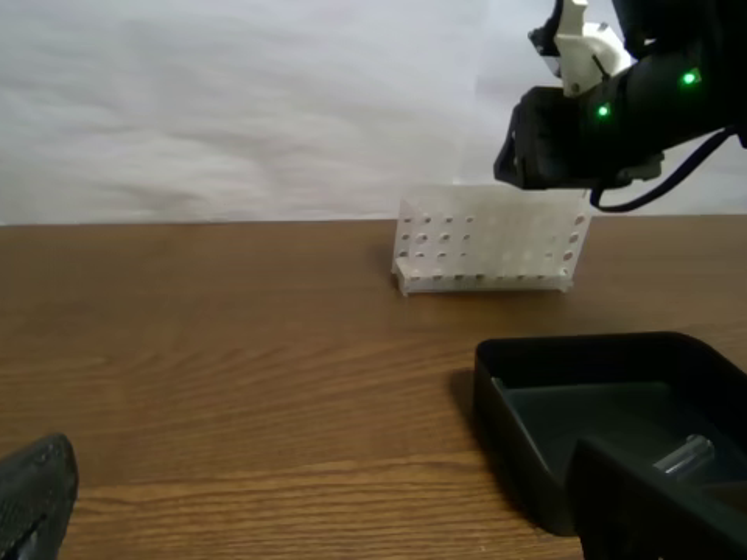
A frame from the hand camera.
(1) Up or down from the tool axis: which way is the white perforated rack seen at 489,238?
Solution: down
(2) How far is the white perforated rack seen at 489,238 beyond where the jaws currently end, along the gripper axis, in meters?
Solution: 0.391 meters
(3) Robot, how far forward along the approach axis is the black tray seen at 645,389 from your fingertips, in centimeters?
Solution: 25.4 centimeters
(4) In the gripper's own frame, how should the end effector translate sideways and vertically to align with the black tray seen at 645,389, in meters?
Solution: right 0.238 meters, down 0.174 meters
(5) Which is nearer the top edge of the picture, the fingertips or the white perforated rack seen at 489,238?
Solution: the white perforated rack seen at 489,238
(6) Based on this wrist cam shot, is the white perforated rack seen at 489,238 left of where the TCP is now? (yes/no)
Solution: no
